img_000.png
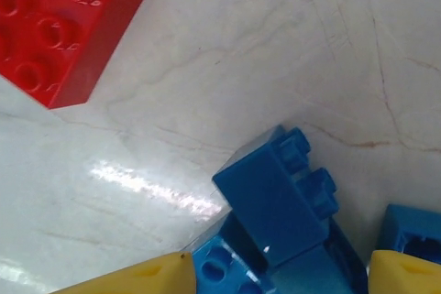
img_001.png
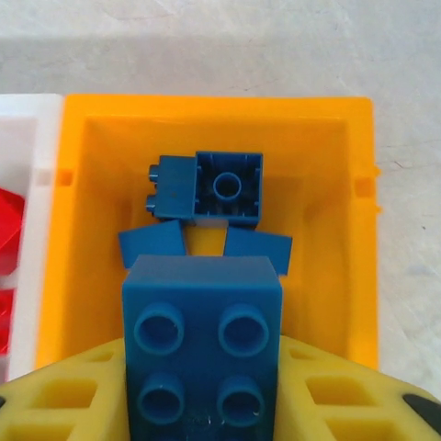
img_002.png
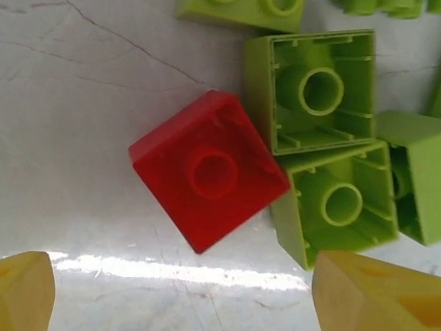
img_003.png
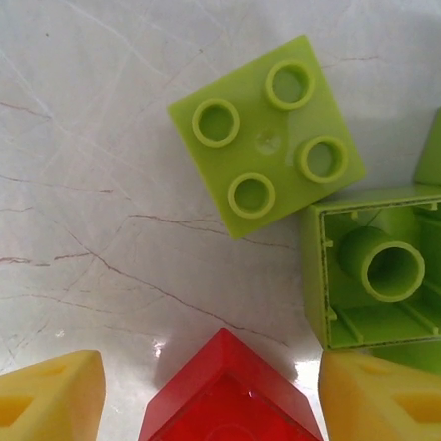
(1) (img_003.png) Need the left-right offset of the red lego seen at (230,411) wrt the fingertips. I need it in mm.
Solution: right 5 millimetres
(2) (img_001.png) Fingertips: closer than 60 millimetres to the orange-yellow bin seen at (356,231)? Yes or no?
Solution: no
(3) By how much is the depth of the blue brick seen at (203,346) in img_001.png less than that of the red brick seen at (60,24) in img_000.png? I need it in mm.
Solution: 35 millimetres
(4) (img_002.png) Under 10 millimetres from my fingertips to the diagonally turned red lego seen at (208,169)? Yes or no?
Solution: no
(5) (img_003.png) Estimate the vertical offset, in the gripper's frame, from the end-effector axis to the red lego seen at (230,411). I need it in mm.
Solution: down 6 millimetres
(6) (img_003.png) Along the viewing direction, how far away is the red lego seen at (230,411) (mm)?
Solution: approx. 90 millimetres
